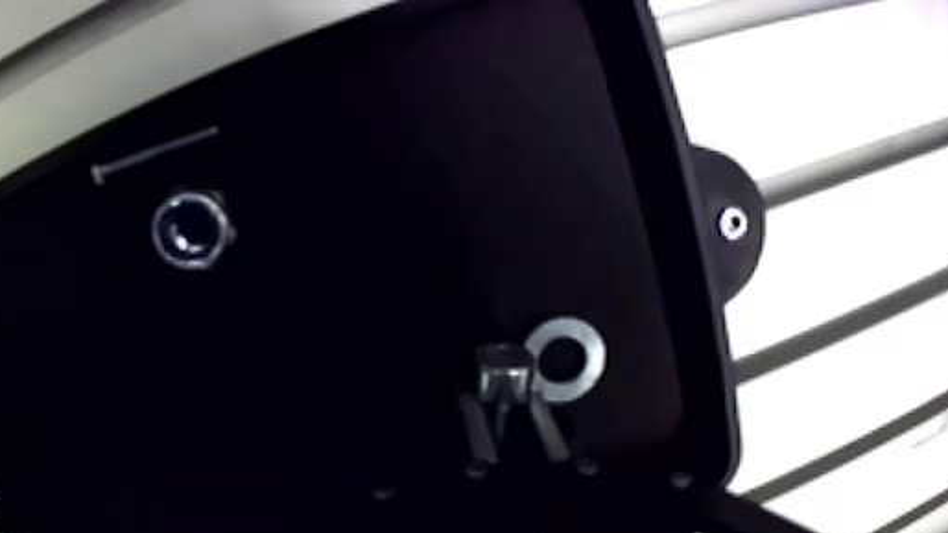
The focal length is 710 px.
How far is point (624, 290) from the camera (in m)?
0.171
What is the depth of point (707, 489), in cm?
12.8
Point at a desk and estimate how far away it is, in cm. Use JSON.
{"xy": [851, 94], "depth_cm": 15.9}
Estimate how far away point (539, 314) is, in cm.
17.2
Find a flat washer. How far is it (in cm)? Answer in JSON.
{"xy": [572, 360], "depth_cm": 17.7}
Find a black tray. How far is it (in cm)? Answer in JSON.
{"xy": [332, 434], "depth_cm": 18.0}
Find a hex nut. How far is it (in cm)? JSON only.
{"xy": [190, 231], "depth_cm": 15.8}
